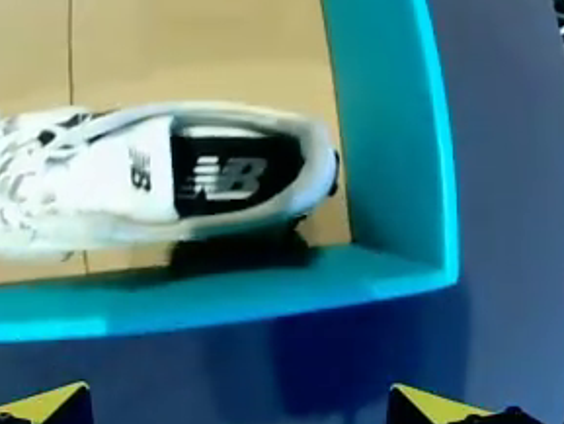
Find the real distance, not the image one, between pixel [235, 86] and pixel [145, 389].
roughly 25.4 cm
From the camera's point of view, is pixel [170, 297] more than 40 cm away? Answer yes or no.
no
Need depth of pixel [227, 145] from the camera.
roughly 26.3 cm
Roughly how far is pixel [170, 297] from pixel [412, 215] in the actual scene?
roughly 14.0 cm
